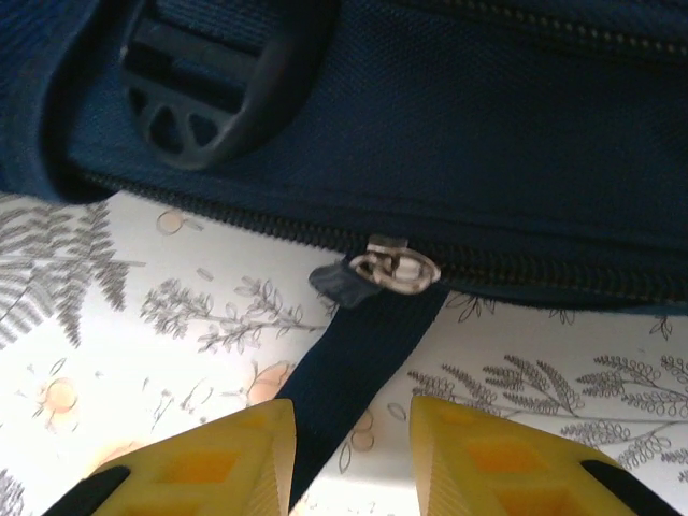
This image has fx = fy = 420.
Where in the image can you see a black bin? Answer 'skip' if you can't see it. skip
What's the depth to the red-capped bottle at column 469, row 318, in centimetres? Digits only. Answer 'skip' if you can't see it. skip
Find the black plastic buckle and give the pixel. Answer 'skip' if you can't see it. column 203, row 86
